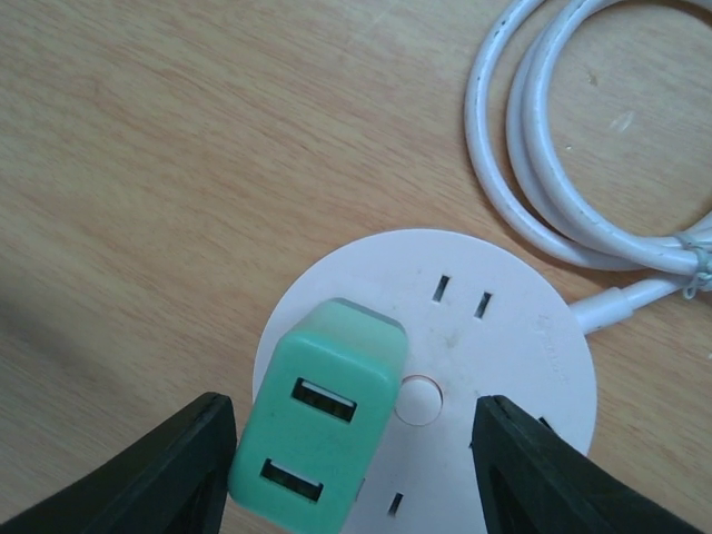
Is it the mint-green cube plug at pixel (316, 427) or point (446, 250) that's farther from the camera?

point (446, 250)

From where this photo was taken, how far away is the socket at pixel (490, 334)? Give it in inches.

4.8 in

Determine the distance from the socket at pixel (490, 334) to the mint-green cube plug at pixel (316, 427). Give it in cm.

6.2 cm

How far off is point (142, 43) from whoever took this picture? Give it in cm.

15.8 cm

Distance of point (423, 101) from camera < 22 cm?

yep

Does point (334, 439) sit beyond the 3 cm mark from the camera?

yep

